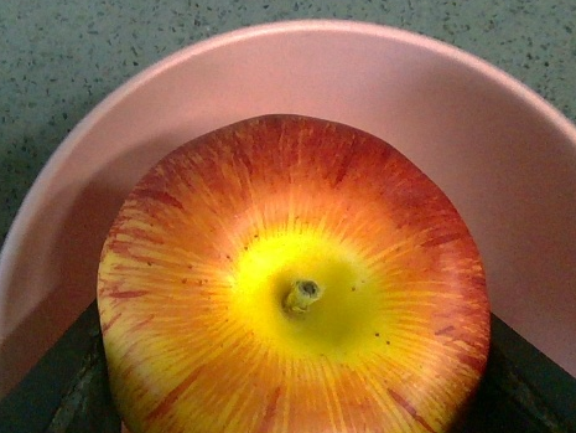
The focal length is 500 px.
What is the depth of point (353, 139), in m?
0.084
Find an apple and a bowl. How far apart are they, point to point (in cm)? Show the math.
Apple: at (292, 285), depth ≈ 7.6 cm
Bowl: at (491, 147), depth ≈ 11.1 cm
Offset across the image ≈ 5.5 cm
Depth offset = 11.1 − 7.6 = 3.5 cm
Straight-line distance = √(offset across the image² + depth offset²) = √(5.5² + 3.5²) = 6.5 cm
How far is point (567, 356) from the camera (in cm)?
10.5
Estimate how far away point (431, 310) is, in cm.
7.4
